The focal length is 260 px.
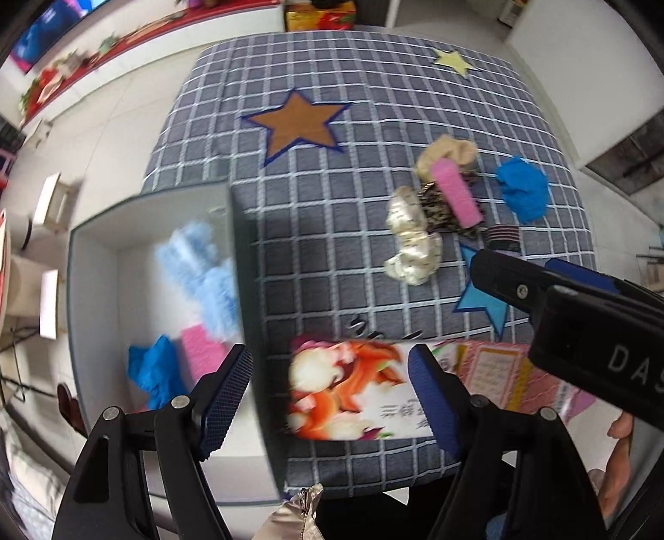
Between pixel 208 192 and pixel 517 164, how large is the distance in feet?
1.279

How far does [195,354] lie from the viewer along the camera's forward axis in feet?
0.777

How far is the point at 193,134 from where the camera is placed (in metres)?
0.305

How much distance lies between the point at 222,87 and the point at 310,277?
34.9cm

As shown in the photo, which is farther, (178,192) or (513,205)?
(513,205)

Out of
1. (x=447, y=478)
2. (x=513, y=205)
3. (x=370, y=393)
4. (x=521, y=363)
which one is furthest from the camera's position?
(x=513, y=205)

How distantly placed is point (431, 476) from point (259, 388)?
0.807 feet

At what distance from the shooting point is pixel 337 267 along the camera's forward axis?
0.285 m

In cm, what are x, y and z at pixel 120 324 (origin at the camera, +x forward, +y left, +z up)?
(24.9, 26.9, -6.6)

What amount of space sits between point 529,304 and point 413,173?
0.279 m

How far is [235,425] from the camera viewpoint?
0.795ft

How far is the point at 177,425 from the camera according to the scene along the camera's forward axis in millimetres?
58

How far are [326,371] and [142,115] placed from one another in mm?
1347

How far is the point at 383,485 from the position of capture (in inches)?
8.99

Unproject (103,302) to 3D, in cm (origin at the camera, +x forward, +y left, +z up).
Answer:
(22.4, 27.4, -3.5)

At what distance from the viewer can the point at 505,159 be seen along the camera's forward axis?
328 mm

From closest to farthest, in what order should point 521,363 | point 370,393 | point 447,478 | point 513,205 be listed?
point 521,363 < point 370,393 < point 447,478 < point 513,205

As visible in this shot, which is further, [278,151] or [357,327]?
[278,151]

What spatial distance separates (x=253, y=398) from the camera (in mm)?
169

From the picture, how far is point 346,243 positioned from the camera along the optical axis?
291mm

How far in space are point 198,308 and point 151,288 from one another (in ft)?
0.234

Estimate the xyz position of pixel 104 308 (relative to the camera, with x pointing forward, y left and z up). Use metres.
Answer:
(0.224, 0.272, -0.042)
